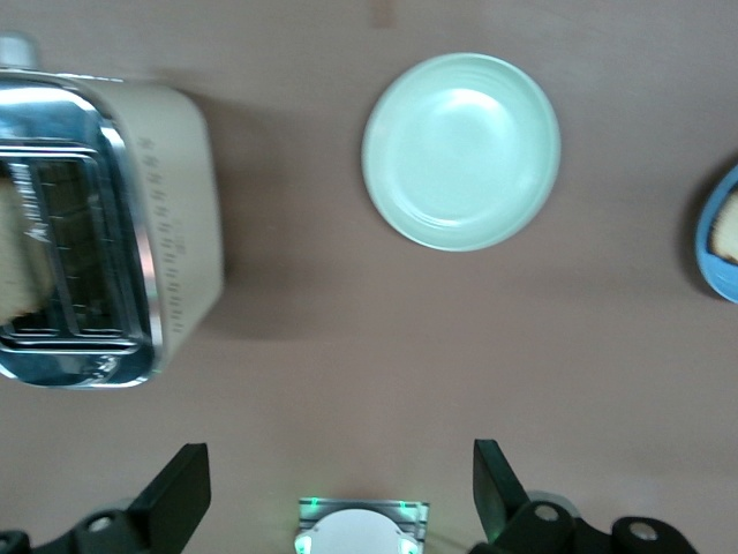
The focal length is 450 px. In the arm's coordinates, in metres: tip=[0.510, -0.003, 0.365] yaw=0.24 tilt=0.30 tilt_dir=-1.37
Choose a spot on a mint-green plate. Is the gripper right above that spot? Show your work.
Mint-green plate: pixel (462, 149)
Spot straight below the gripper: (365, 212)
Gap right in the image ≈ 0.106 m
Gap up in the image ≈ 0.068 m
Image right, in the arm's axes = (cos(yaw), sin(yaw)) = (cos(0.24), sin(0.24)) = (0.971, 0.238)
Image up, in the arm's axes = (-sin(yaw), cos(yaw)) = (-0.238, 0.971)
Move = gap right · image right + gap up · image up = 0.106 · (0.971, 0.238) + 0.068 · (-0.238, 0.971) = (0.087, 0.091) m
Target = tip + move = (0.510, -0.003) + (0.087, 0.091) = (0.597, 0.088) m
Distance to move = √(0.087² + 0.091²) = 0.126 m
Lined up (within 0.02 m)? 0.126 ≥ 0.02, so no
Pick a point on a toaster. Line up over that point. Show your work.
Toaster: pixel (111, 251)
Spot straight below the gripper: (365, 212)
Gap right in the image ≈ -0.189 m
Gap up in the image ≈ 0.018 m (measured in the arm's xy plane; from this camera angle, the point appears below the landing spot)
Image right, in the arm's axes = (cos(yaw), sin(yaw)) = (cos(0.24), sin(0.24)) = (0.971, 0.238)
Image up, in the arm's axes = (-sin(yaw), cos(yaw)) = (-0.238, 0.971)
Move = gap right · image right + gap up · image up = -0.189 · (0.971, 0.238) + 0.018 · (-0.238, 0.971) = (-0.188, -0.028) m
Target = tip + move = (0.510, -0.003) + (-0.188, -0.028) = (0.322, -0.031) m
Distance to move = √((-0.188)² + (-0.028)²) = 0.190 m
Lined up before moving (within 0.02 m)? 0.190 ≥ 0.02, so no
